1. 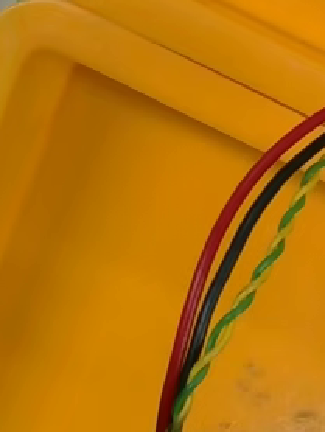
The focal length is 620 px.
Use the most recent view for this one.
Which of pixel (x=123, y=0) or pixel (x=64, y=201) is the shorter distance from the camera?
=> pixel (x=123, y=0)
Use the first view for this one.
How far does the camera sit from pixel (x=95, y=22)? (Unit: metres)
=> 0.18
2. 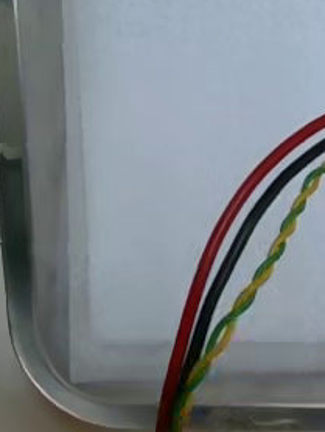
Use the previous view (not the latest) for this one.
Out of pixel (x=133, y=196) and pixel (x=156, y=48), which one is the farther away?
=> pixel (x=133, y=196)
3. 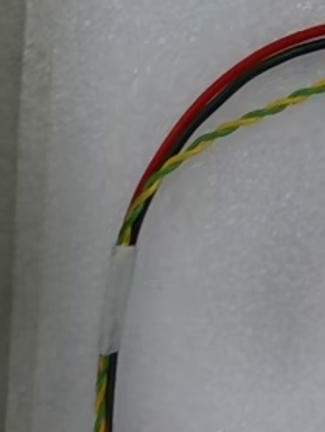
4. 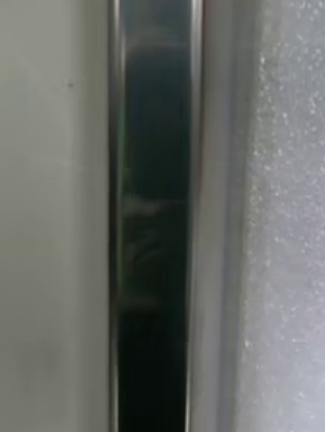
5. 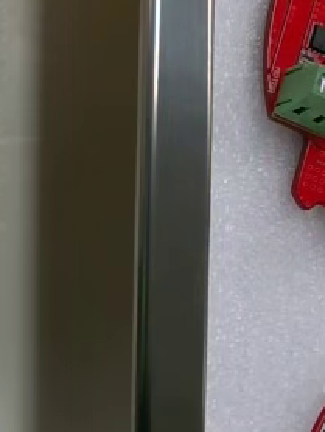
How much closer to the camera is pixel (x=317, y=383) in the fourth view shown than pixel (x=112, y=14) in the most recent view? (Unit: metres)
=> 0.06
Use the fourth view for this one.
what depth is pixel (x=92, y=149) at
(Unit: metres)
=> 0.11
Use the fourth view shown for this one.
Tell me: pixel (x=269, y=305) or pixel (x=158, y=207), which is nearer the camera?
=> pixel (x=158, y=207)
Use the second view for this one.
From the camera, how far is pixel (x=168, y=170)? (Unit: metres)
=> 0.23
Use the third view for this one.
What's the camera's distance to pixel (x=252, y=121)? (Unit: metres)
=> 0.11
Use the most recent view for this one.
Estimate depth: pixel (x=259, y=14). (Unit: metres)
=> 0.19
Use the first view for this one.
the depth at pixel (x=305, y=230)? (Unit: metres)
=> 0.26
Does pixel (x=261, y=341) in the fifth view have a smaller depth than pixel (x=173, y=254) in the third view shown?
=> no
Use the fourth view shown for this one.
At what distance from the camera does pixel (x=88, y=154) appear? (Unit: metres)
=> 0.11
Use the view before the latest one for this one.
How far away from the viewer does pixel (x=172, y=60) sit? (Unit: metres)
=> 0.08
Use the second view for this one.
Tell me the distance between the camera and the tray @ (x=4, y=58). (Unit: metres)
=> 0.21
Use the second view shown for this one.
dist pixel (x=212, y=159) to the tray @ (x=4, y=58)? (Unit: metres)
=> 0.08
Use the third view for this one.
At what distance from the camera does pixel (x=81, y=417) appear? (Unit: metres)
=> 0.13
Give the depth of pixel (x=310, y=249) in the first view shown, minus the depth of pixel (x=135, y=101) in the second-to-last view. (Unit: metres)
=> 0.18
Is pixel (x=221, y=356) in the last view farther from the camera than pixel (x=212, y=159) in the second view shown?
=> no
